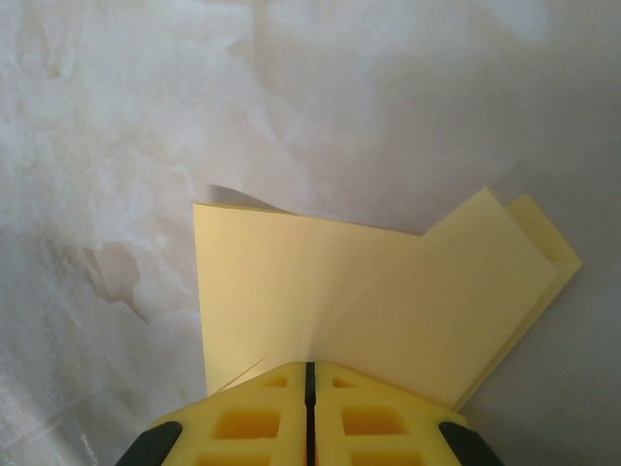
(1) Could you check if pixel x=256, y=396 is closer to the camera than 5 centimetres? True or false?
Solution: false
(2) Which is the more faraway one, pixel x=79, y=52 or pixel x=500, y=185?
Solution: pixel x=79, y=52
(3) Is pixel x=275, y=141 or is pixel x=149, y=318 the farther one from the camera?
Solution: pixel x=149, y=318
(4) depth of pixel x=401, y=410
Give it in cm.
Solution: 6.8
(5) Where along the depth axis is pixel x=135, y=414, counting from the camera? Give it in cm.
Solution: 15.8
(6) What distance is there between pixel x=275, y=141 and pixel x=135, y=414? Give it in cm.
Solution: 13.5
